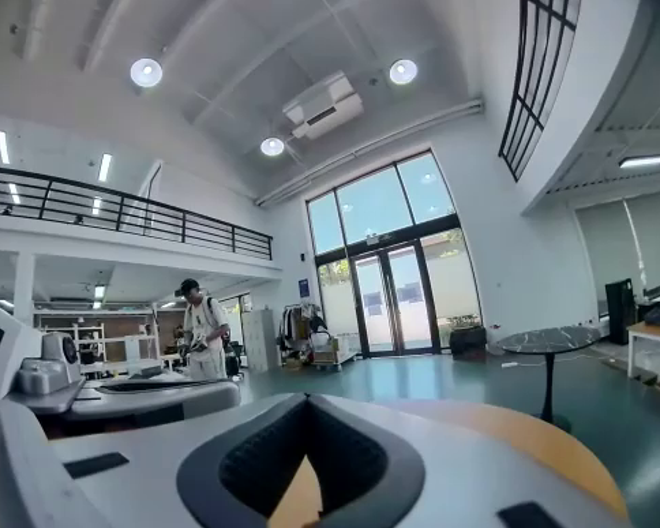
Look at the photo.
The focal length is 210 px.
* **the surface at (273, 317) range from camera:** 5.09 m
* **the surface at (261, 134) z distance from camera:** 4.36 m
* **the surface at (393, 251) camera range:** 4.22 m
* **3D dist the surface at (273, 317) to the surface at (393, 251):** 3.34 m
